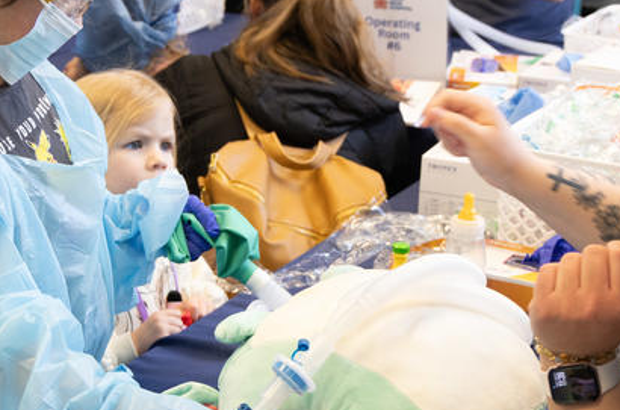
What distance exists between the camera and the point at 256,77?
2473 mm

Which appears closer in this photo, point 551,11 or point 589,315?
point 589,315

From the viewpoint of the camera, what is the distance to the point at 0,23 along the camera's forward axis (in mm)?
1298

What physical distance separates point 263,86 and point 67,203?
3.82ft

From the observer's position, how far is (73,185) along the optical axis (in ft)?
4.42

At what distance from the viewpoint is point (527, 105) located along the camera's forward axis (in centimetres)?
230

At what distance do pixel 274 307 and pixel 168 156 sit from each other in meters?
0.61

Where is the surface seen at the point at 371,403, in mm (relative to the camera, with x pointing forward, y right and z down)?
(1205, 67, 219)

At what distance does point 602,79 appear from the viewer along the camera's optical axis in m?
2.49

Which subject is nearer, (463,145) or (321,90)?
(463,145)

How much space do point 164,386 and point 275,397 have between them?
344mm

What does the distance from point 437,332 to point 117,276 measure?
565mm

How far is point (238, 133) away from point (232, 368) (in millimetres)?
1212

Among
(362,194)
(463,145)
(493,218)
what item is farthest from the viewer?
(362,194)

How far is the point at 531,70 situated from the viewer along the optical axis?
2740 mm

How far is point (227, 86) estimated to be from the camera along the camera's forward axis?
251 cm

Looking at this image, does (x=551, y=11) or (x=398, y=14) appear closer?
(x=398, y=14)

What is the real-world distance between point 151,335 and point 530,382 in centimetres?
71

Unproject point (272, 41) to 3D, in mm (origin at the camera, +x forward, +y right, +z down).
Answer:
(2513, -86, -380)

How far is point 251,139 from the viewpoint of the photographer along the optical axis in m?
2.46

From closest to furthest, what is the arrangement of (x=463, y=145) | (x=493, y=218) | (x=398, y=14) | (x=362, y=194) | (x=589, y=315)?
1. (x=589, y=315)
2. (x=463, y=145)
3. (x=493, y=218)
4. (x=362, y=194)
5. (x=398, y=14)

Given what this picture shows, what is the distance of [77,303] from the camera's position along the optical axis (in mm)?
1405

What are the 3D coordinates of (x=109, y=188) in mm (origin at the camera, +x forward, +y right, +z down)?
(2077, -388, -32)
